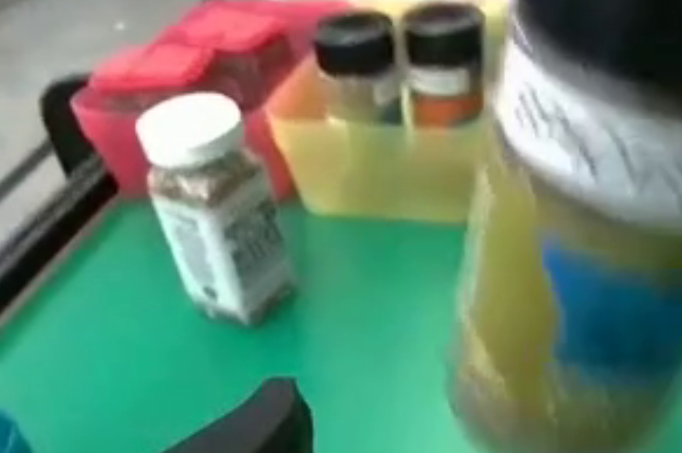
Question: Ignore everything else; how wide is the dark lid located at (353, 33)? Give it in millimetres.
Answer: 41 mm

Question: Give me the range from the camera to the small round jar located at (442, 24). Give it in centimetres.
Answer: 40.1 cm.

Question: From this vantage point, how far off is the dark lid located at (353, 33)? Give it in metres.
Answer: That's 0.402 m.

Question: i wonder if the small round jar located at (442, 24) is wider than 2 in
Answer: Nope

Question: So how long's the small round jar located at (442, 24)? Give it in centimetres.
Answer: 6.7 cm or so.

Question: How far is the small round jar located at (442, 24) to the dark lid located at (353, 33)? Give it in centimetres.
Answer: 4.7 cm or so.

